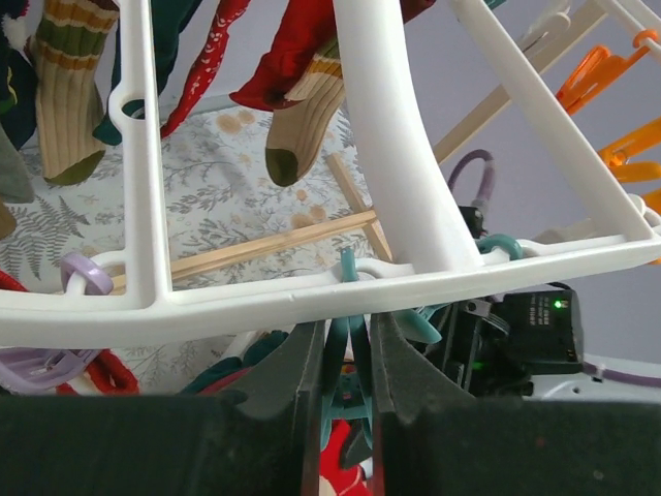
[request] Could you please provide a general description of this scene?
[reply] A white plastic frame fitted with colourful clips spans the view, with dark gripper fingers reaching towards it from below. Several socks and other fabric items are visible around it, above a surface with a leafy botanical pattern. Wooden bars and some dark equipment with a green light can also be seen.
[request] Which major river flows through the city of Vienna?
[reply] The Danube.
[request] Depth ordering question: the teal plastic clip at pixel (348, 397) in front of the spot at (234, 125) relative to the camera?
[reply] yes
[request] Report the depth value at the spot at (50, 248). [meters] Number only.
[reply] 0.512
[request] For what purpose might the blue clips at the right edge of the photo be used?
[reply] The clips at the right edge are orange rather than blue, and they appear suited to holding laundry.
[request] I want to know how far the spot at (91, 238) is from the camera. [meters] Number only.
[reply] 0.540
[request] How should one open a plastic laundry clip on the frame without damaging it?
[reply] Squeeze its handle ends gently.
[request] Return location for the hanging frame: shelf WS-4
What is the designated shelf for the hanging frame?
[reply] Shelf WS-4.
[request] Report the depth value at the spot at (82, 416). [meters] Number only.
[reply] 0.035
